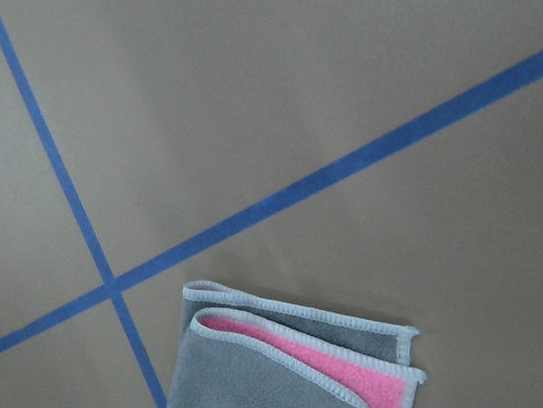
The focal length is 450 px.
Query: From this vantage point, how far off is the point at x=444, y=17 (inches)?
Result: About 7.9 inches
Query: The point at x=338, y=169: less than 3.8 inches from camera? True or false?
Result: False
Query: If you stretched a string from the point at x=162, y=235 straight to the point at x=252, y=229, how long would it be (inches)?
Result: About 2.4 inches
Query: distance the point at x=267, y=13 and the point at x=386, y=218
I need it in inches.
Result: About 4.8 inches
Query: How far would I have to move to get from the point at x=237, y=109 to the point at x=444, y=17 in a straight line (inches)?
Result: About 4.4 inches
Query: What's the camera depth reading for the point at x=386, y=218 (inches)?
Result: About 8.6 inches
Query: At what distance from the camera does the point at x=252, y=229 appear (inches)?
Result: About 9.7 inches
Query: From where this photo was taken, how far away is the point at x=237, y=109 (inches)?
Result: About 9.6 inches
